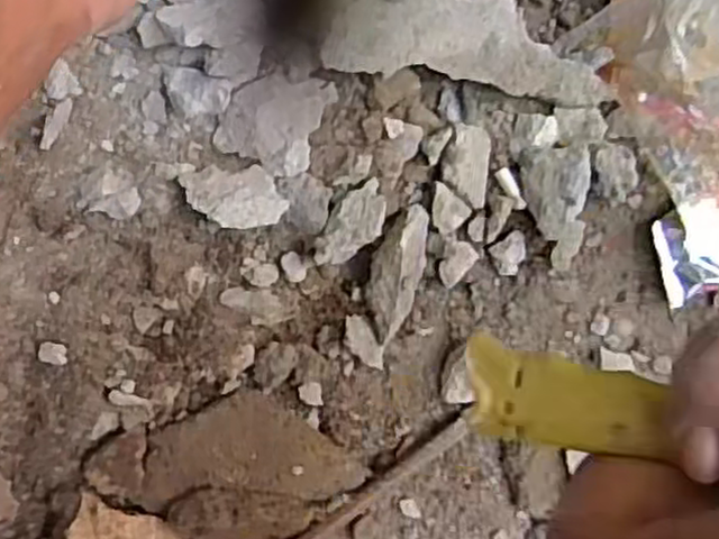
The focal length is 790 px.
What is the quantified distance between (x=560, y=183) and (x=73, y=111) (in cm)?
27.9

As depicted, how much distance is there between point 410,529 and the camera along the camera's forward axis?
47.5 cm

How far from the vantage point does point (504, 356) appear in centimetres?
25.5

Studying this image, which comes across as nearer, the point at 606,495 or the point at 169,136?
the point at 606,495

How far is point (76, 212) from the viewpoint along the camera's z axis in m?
0.413

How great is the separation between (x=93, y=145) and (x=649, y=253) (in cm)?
32.9

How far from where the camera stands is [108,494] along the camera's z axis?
425mm

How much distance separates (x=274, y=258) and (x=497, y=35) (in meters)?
0.174

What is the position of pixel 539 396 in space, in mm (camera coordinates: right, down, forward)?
(51, 36, 249)

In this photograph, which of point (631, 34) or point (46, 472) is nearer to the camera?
point (46, 472)

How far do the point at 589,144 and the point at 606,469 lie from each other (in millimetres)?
292

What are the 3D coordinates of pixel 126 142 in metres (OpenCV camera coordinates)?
(-0.130, -0.071, 0.424)

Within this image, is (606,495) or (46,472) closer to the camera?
(606,495)

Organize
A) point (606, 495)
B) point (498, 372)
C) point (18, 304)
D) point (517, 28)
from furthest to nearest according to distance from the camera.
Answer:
point (517, 28), point (18, 304), point (498, 372), point (606, 495)

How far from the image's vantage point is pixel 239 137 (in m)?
0.433

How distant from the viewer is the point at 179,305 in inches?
16.81

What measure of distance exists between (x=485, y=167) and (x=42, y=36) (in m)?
0.280

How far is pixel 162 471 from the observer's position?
432 mm

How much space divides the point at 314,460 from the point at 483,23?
0.844 ft

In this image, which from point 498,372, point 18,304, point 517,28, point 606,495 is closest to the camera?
point 606,495

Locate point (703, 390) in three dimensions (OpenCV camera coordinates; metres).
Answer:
(0.085, 0.029, 0.222)

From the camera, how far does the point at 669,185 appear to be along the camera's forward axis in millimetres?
493

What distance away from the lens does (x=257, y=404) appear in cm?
44.0
